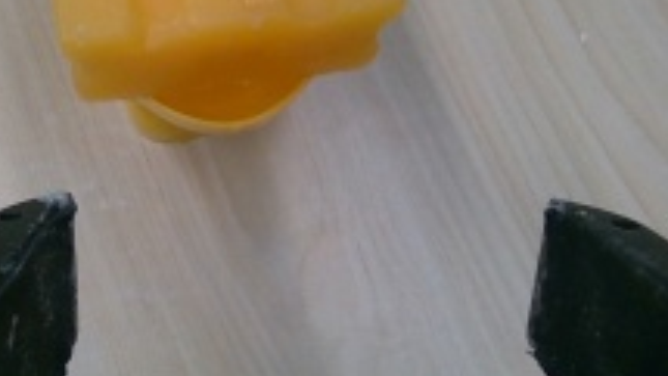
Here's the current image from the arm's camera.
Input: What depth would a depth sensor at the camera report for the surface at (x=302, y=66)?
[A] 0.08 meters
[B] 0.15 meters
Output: [B]
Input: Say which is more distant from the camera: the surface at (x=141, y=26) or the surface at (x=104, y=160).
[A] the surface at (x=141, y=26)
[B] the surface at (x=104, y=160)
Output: [B]
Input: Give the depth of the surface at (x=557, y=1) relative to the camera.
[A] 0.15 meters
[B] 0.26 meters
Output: [B]
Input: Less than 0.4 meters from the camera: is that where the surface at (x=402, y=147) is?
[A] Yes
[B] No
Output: [A]
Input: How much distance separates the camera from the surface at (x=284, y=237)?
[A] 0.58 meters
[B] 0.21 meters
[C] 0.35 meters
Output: [B]
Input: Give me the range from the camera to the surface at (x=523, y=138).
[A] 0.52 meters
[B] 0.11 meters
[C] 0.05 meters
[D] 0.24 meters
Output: [D]
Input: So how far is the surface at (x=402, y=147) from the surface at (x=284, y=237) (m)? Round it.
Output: 0.05 meters
